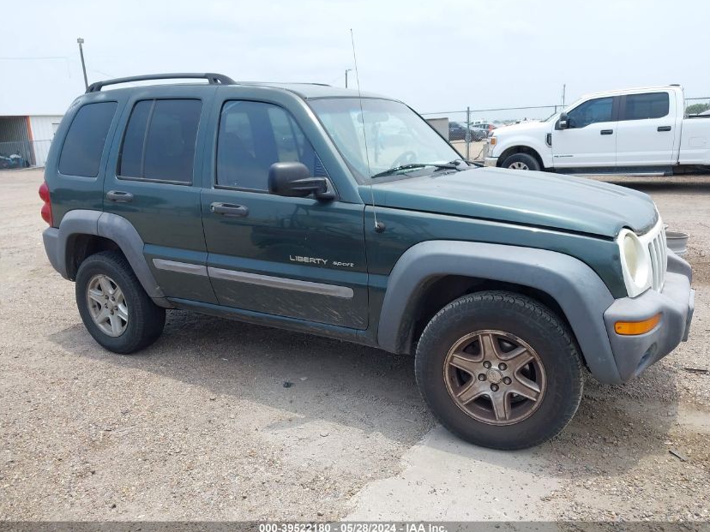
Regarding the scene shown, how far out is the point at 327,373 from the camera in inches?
168

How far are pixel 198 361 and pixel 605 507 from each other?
9.58 ft

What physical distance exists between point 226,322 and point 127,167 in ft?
5.34

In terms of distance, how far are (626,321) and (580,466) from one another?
77 cm

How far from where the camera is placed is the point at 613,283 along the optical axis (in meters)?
2.91

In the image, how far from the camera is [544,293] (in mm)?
3128

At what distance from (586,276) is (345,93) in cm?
213

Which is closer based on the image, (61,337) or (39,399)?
(39,399)

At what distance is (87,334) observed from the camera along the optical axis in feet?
17.3

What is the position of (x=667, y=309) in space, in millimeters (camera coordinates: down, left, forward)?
(214, -1527, 3032)

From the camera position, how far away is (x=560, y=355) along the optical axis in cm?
298

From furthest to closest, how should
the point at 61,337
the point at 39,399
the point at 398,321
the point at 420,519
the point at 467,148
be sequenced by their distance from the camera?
the point at 467,148
the point at 61,337
the point at 39,399
the point at 398,321
the point at 420,519

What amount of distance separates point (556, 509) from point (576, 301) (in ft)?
3.06

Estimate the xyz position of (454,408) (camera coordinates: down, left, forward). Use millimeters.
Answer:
(749, -521, 3273)

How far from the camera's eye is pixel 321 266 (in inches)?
142

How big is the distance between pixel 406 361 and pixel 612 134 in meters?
9.18

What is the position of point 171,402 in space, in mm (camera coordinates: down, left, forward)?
(861, 1162, 3933)

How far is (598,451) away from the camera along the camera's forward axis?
3161 millimetres

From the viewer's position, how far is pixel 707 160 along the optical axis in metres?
11.3

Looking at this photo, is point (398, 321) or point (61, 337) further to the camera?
point (61, 337)

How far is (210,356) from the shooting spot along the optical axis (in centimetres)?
464

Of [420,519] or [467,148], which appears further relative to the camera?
[467,148]

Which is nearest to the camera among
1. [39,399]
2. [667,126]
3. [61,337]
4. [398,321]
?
[398,321]
